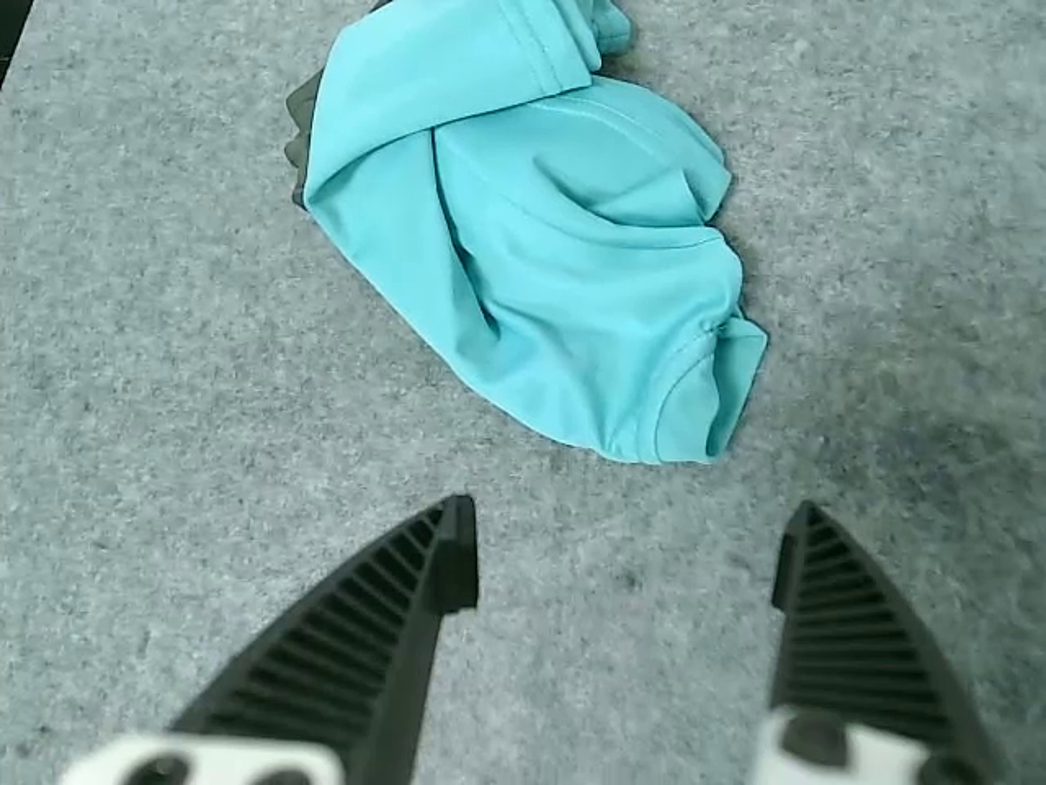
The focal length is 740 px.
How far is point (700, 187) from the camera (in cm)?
29.1
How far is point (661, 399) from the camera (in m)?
0.26
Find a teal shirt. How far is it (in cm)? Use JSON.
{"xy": [540, 229], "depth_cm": 27.3}
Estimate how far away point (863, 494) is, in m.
0.27
